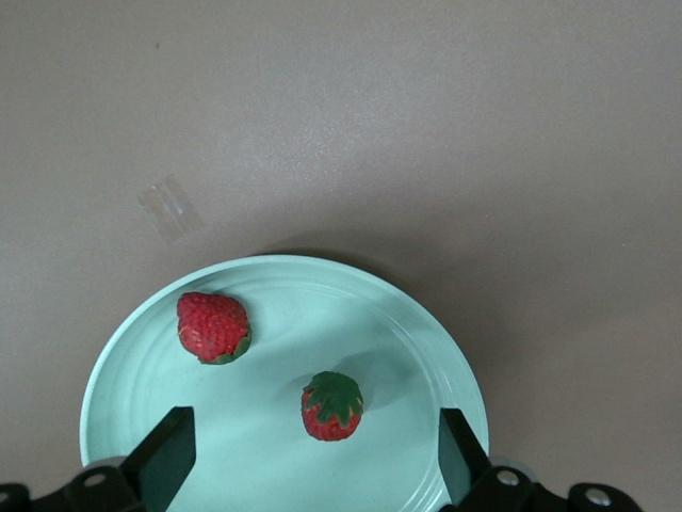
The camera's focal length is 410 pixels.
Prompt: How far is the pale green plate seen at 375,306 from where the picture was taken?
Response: 203 millimeters

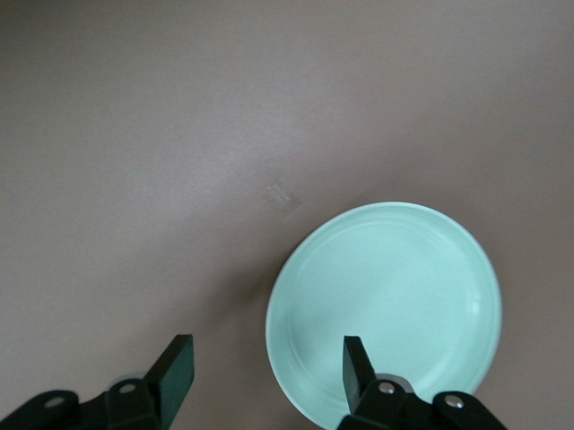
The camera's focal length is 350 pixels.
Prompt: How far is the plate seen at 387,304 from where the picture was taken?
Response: 300 millimeters

